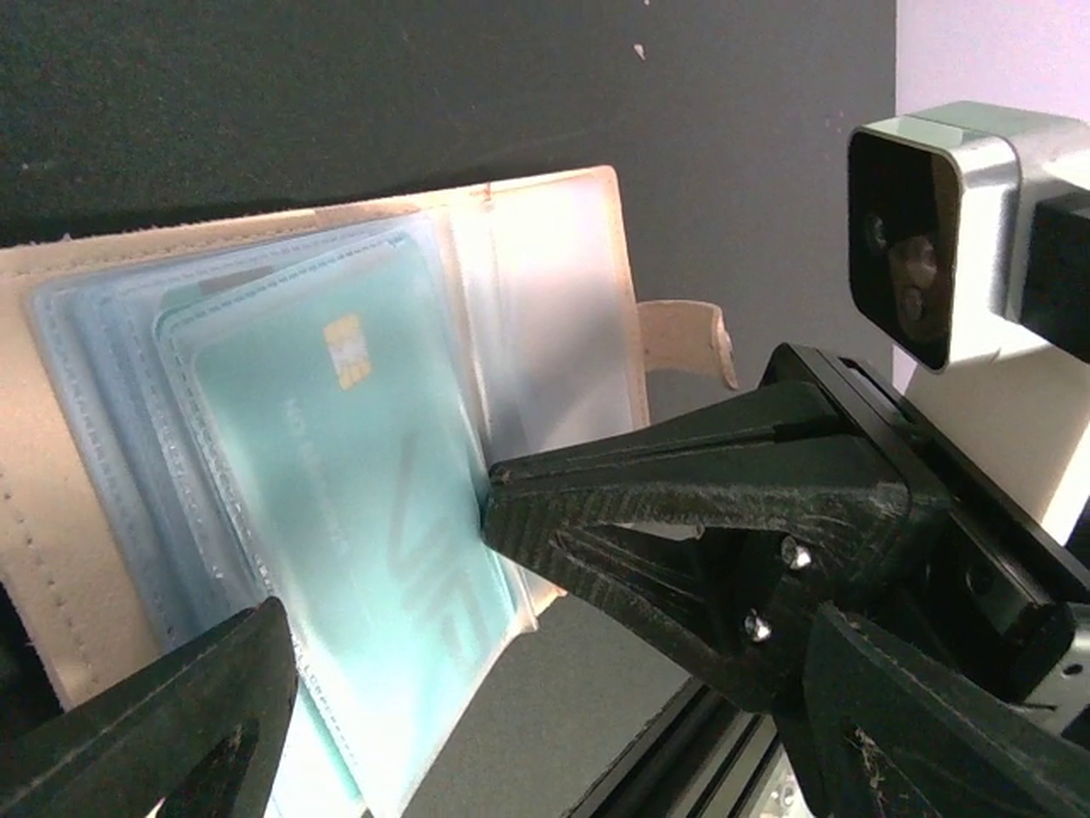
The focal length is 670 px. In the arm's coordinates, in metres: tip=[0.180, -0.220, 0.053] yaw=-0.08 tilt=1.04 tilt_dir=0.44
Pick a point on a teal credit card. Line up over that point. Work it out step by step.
Teal credit card: pixel (315, 375)
Spot straight below the gripper: (371, 600)
Error right in the image ~ -0.012 m
Error up in the image ~ 0.039 m
Image right, in the arm's axes = (cos(yaw), sin(yaw)) = (cos(-0.08), sin(-0.08)) = (0.997, -0.080)
Image up, in the arm's axes = (-sin(yaw), cos(yaw)) = (0.080, 0.997)
Move = error right * image right + error up * image up = -0.012 * (0.997, -0.080) + 0.039 * (0.080, 0.997) = (-0.009, 0.040) m
Goal = tip + move = (0.180, -0.220) + (-0.009, 0.040) = (0.171, -0.180) m
Length of the move = sqrt((-0.009)**2 + 0.040**2) = 0.041 m
Lined up before the move (within 0.02 m)? 0.041 >= 0.02, so no
